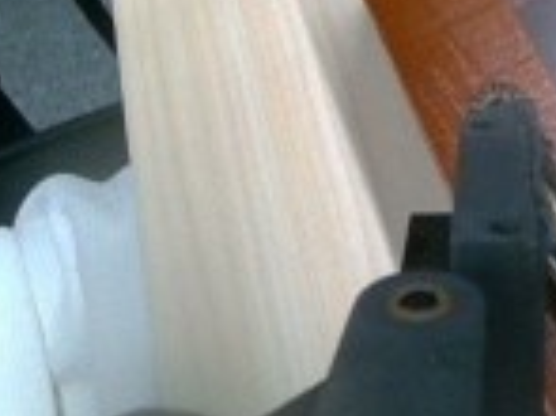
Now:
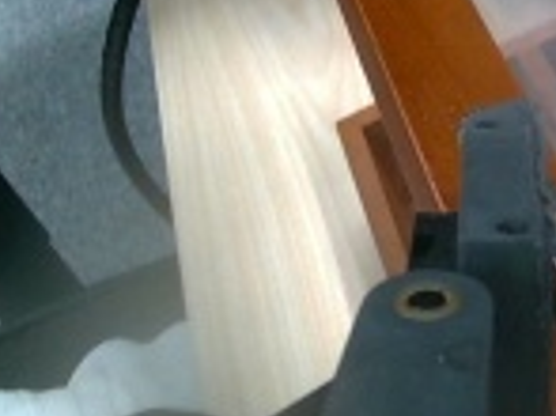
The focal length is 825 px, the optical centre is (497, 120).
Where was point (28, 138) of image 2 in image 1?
[5, 24]
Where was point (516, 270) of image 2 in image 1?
on the gripper
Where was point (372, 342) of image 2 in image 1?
on the gripper
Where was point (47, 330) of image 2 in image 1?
out of view
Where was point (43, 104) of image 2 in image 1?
out of view
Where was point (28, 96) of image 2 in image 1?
out of view
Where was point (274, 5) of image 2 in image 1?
out of view
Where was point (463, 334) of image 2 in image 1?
on the gripper
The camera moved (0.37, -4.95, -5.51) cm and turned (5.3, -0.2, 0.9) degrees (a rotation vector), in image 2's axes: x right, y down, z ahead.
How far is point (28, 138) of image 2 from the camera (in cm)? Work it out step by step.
Match in image 1: (5, 24)
Lens distortion: small
With the camera's turn undone = (5, 24) rotated by (-5.3, 0.2, -0.9) degrees = (11, 108)
Shift in y = 108 - 138 = -30 px
Pixels from centre = 108 - 120 = -12 px
Depth = (focal length × move down - pixels from centre × move ahead) / shift = (825 × (-4.95) - (-12) × (-5.51)) / (-30) = (-4083.75 - 66.12) / (-30) = -4149.87 / (-30) = 138.3 cm
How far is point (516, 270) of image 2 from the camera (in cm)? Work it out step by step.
Match in image 1: it moves with the camera, so can't triangulate
Depth by eye ≈ 7.9 cm
